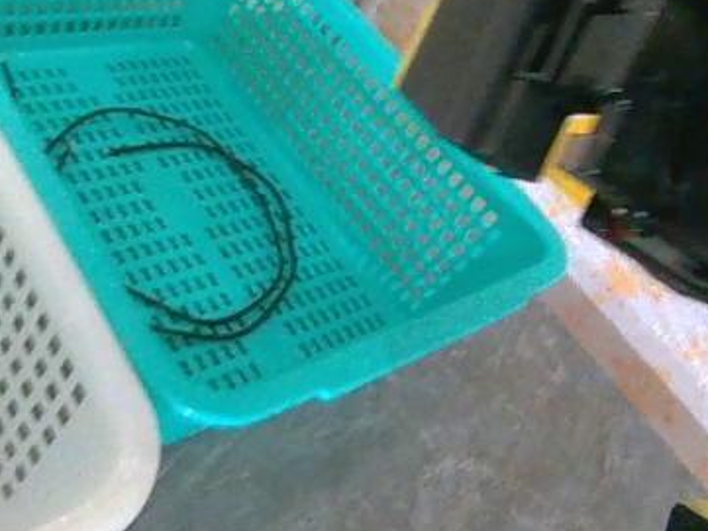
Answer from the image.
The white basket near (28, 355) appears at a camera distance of 27.9 centimeters.
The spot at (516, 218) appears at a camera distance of 43.8 centimeters.
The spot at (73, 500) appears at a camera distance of 23.7 centimeters.
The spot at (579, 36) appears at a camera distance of 19.0 centimeters.
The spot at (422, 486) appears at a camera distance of 42.1 centimeters.
